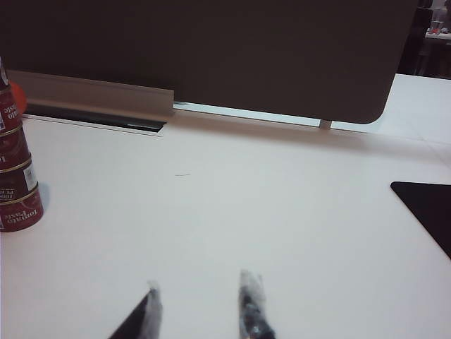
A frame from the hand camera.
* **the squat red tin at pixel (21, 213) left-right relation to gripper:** left
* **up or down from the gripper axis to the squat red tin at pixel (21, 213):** down
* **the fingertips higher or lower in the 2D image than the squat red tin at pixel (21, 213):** lower
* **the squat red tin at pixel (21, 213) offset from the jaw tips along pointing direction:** 19.4 centimeters
